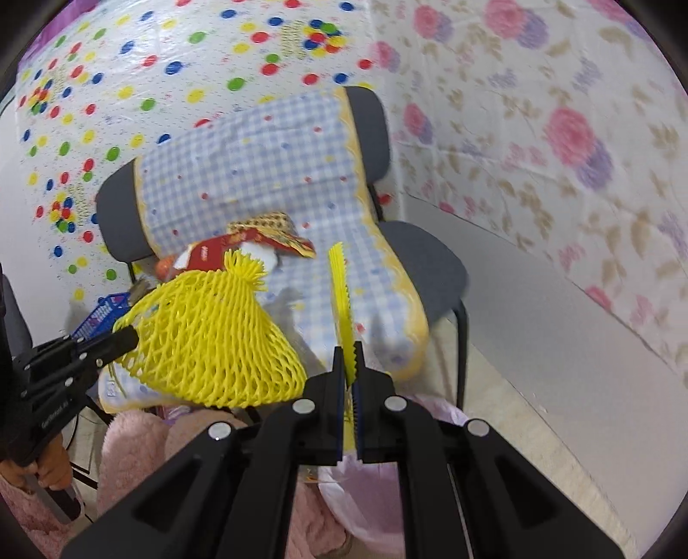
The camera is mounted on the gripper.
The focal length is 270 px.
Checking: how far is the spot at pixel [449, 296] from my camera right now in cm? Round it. 35 cm.
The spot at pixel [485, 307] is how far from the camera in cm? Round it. It's about 70 cm away.
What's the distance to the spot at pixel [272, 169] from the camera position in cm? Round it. Maybe 55 cm.
